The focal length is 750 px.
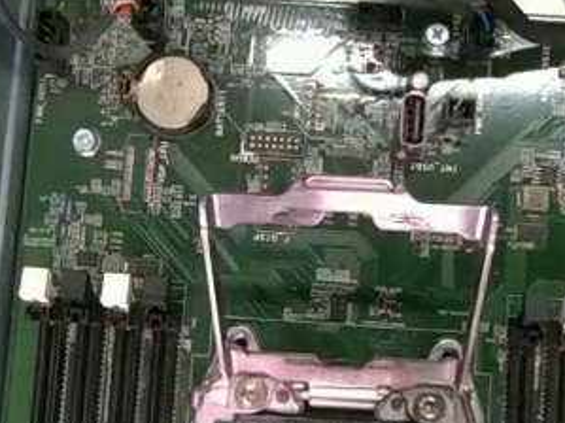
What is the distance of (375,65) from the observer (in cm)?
20.7

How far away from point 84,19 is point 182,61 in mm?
33

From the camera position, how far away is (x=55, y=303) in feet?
0.647

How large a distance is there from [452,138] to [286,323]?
68mm

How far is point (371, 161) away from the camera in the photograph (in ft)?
0.671

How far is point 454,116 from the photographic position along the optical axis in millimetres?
199

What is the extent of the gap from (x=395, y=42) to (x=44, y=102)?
0.099 metres

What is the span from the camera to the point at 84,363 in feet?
0.658

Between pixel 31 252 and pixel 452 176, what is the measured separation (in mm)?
117

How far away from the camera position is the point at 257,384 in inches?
7.64

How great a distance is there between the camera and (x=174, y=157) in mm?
209

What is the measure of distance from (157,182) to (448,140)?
0.080 m

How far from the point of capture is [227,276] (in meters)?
0.199

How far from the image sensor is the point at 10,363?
0.203m

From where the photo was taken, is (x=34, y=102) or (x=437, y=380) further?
(x=34, y=102)

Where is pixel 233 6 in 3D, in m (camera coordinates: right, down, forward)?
(-0.013, -0.057, 0.213)

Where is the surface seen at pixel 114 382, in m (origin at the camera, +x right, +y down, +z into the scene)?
(-0.044, 0.045, 0.200)

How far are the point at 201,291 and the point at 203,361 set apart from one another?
0.061 feet

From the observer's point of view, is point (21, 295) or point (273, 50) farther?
point (273, 50)

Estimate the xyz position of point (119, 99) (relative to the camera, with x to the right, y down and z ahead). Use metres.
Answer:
(-0.044, -0.031, 0.211)
